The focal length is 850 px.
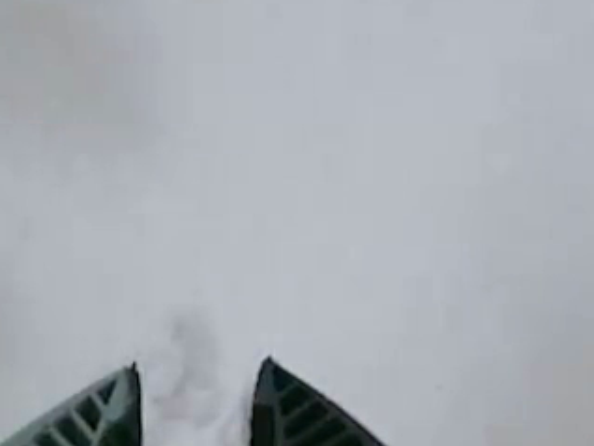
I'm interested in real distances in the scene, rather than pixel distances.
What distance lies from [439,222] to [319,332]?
3.6cm

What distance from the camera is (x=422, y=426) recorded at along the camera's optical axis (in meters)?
0.206

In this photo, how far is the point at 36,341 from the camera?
0.185 meters

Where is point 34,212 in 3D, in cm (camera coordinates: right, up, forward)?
(-5.7, 0.2, 17.9)

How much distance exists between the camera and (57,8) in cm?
17.1

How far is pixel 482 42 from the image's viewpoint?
18.8 cm

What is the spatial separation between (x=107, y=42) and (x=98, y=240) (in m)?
0.043

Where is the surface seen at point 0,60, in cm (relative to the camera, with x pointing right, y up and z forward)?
(-6.1, 3.4, 17.1)

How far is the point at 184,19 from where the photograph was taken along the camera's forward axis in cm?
17.6

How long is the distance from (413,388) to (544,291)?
0.121ft

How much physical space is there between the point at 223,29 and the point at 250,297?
2.32 inches

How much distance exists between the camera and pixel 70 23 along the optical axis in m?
0.172

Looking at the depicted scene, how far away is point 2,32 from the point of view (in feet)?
0.556

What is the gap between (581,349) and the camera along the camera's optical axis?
210 mm

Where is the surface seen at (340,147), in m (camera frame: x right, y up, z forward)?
(0.009, 0.016, 0.188)

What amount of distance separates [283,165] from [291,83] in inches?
0.70

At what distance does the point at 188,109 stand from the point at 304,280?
46 millimetres

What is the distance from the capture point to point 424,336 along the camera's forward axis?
7.94 inches
